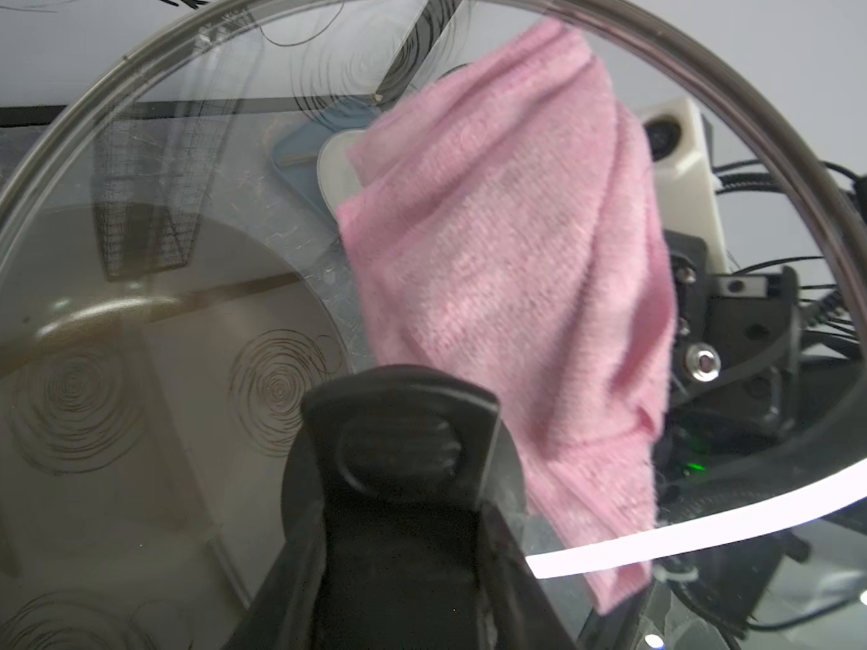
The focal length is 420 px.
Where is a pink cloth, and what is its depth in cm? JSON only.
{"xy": [502, 221], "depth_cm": 14.3}
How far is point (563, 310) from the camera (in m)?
0.140
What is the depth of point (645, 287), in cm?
14.3
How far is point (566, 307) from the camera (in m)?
0.140
